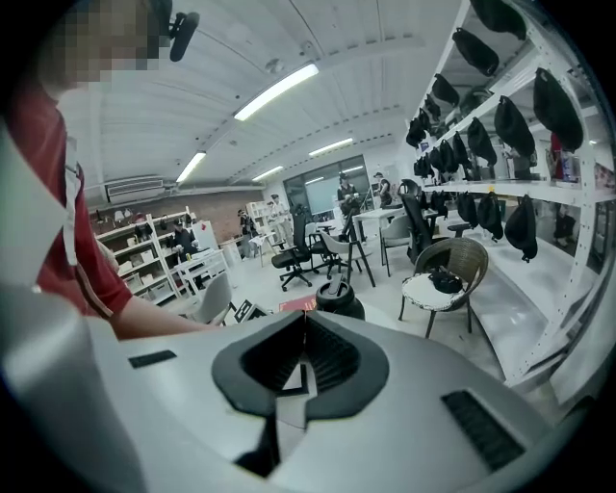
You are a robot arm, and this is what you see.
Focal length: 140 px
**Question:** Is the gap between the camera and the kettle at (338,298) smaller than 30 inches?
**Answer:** Yes

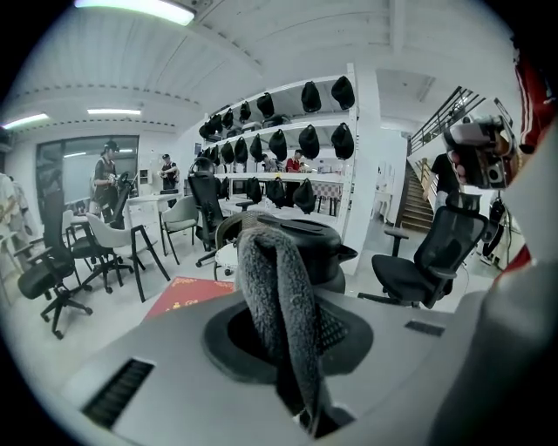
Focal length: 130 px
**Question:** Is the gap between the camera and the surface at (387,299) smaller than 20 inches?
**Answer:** No

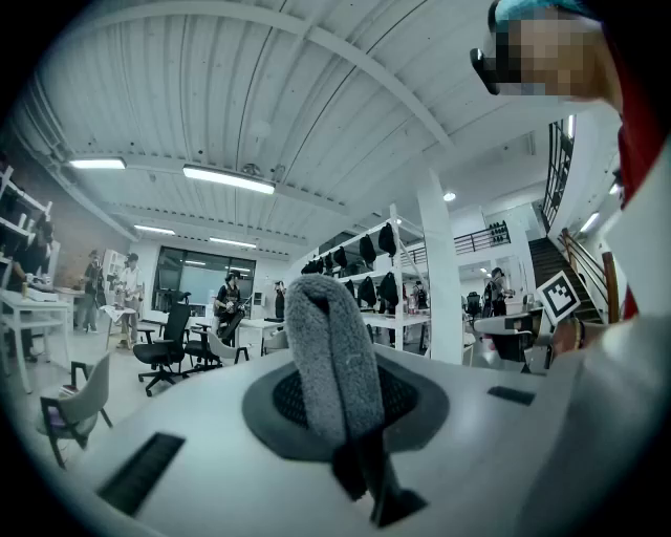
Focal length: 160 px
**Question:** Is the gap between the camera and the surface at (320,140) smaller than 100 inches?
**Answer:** Yes

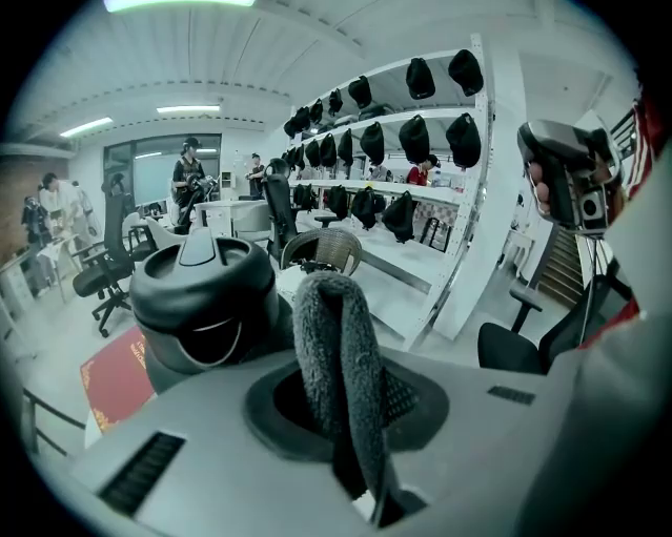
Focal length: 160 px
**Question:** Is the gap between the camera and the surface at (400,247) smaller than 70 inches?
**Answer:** Yes

